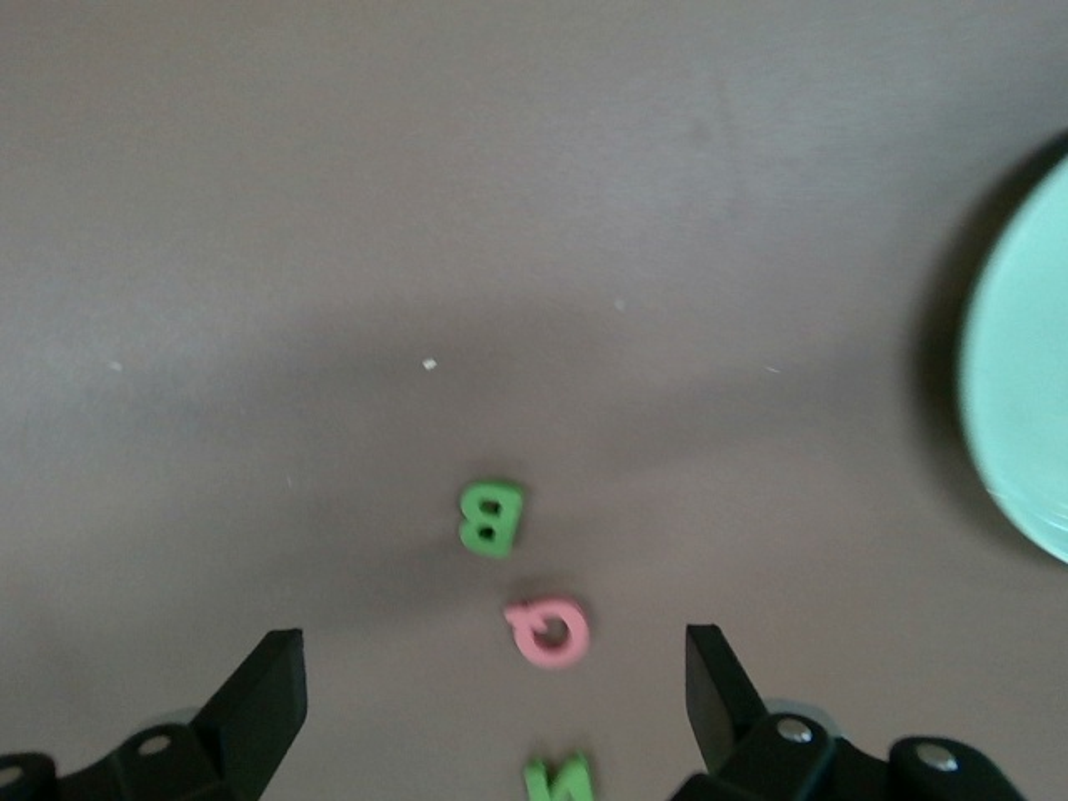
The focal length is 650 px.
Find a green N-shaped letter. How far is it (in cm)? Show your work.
Pixel: (576, 771)
Edge pixels: (524, 777), (589, 777)
Size in pixels = 589 - 524 = 65 px
True size: about 3.1 cm
Depth = focal length * true size / size in pixels = 650 * 3.1 / 65 = 31.0 cm
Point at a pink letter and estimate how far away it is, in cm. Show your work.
Pixel: (528, 616)
Edge pixels: (516, 640), (588, 626)
Size in pixels = sqrt((588 - 516)^2 + (640 - 626)^2) = 73 px
True size: about 3.3 cm
Depth = focal length * true size / size in pixels = 650 * 3.3 / 73 = 29.4 cm
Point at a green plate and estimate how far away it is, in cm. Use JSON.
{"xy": [1013, 349], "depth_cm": 26.3}
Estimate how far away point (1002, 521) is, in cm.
28.2
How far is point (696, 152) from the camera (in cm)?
25.3
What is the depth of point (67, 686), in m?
0.31
